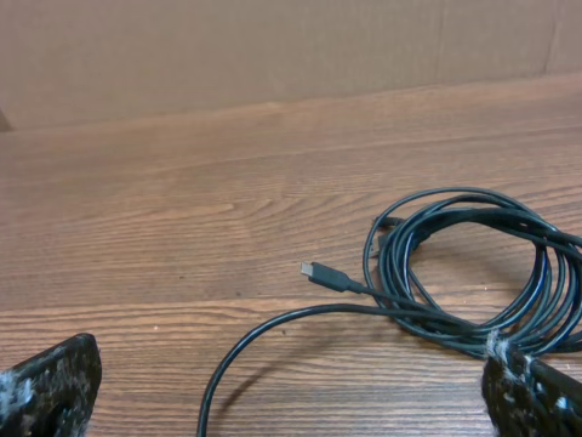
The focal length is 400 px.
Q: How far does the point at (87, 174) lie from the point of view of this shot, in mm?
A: 488 mm
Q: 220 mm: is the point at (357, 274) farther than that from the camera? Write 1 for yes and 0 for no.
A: 1
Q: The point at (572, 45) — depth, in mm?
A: 517 mm
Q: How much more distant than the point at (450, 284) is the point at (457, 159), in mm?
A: 122 mm
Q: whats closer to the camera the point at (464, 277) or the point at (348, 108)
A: the point at (464, 277)
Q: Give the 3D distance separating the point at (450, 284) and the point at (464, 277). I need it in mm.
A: 13 mm
